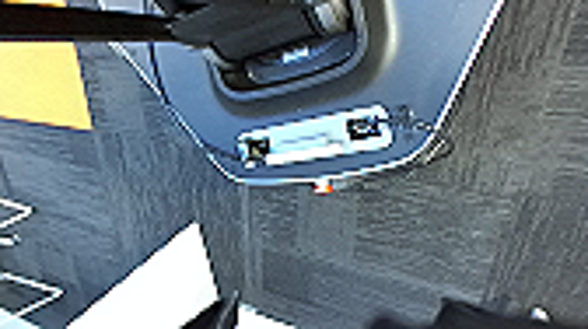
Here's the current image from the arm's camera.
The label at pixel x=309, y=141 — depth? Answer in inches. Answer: 16.2 in
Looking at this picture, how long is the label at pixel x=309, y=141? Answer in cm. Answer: 21.9 cm
